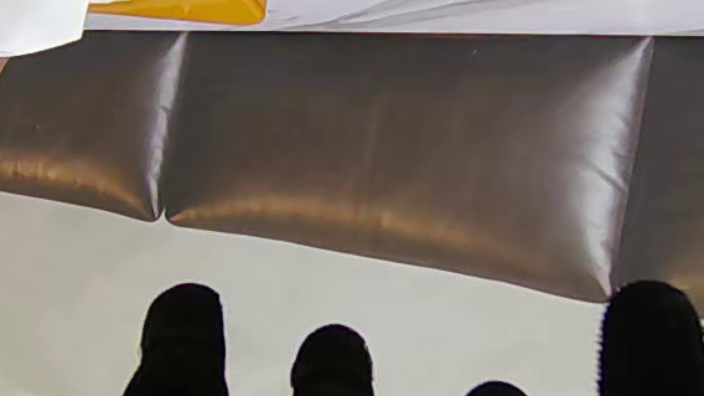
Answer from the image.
Who's farther from the camera here, point (298,121) or point (30,39)? Use a full sentence. -> In this photo, of point (298,121) and point (30,39), the more distant one is point (298,121).
Who's farther from the camera here, point (526,386) or point (237,216)? Use a full sentence. -> In this photo, of point (526,386) and point (237,216), the more distant one is point (237,216).
In this picture, how far from the camera is point (379,314)? Report lengths in mm. Use a full sentence. -> In this image, the depth of point (379,314) is roughly 539mm.
Guess how far point (624,70) is from the lens. Report lengths in mm. Use a full sentence. -> Point (624,70) lies at roughly 504mm from the camera.
